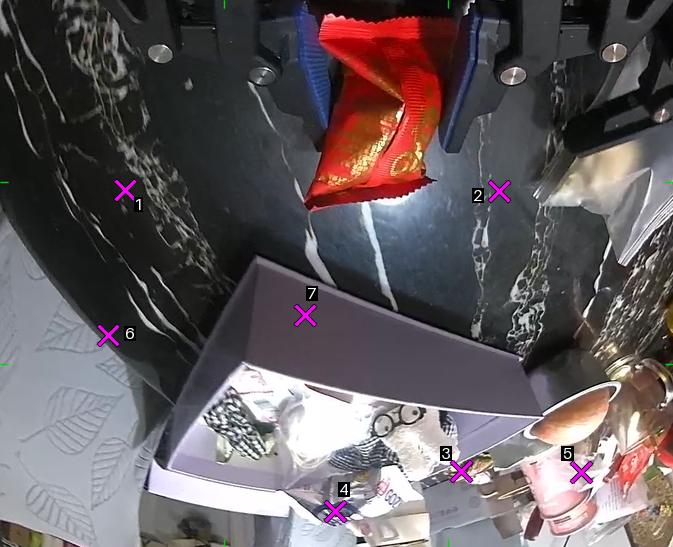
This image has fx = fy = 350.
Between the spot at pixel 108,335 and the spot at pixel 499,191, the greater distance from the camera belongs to the spot at pixel 108,335.
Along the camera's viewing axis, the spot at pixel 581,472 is 31.0 cm out.
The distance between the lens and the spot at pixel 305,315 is 15.8 cm.
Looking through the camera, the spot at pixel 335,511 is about 26.3 cm away.
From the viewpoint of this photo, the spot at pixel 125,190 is 13.7 cm away.
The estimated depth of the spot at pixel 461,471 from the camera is 37.3 cm.
